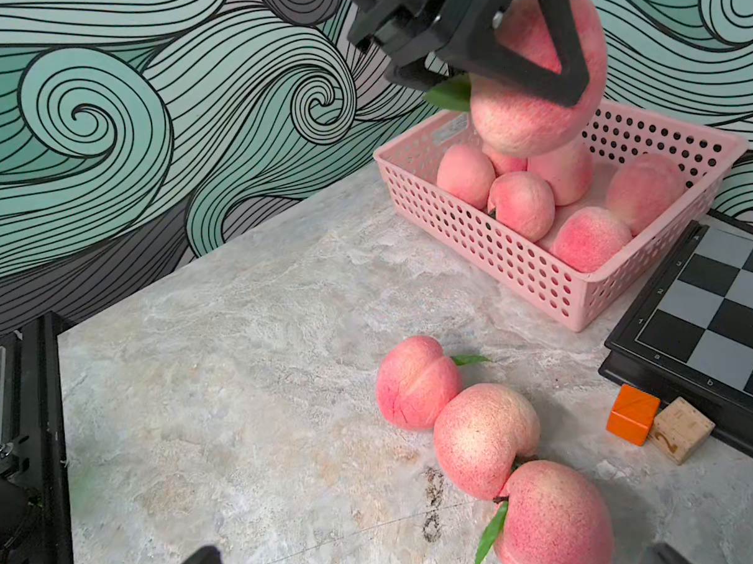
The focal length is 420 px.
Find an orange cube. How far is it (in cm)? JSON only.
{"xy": [630, 422], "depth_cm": 32.5}
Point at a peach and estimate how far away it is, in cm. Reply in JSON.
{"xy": [489, 424], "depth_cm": 29.4}
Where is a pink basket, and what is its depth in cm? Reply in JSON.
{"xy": [571, 295], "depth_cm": 37.9}
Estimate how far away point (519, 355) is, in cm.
41.1
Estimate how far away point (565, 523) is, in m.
0.247
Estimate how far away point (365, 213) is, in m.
0.607
